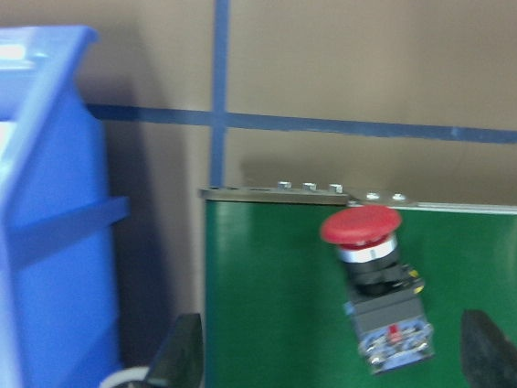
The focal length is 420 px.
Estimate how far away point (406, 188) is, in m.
0.318
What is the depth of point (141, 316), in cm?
31.5
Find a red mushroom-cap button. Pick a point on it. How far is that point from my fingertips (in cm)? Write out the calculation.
Where the fingertips would meet: pixel (327, 321), depth ~ 16.0 cm
Red mushroom-cap button: pixel (366, 223), depth ~ 22.9 cm
Ahead = object depth - fingertip depth = 22.9 - 16.0 = 6.9 cm
Right of the fingertips ~ 2.6 cm
Down from the fingertips ~ -2.8 cm
Distance = sqrt(ahead**2 + right**2 + down**2) = sqrt(6.9**2 + 2.6**2 + (-2.8)**2) = 7.9 cm
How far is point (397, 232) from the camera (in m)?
0.249
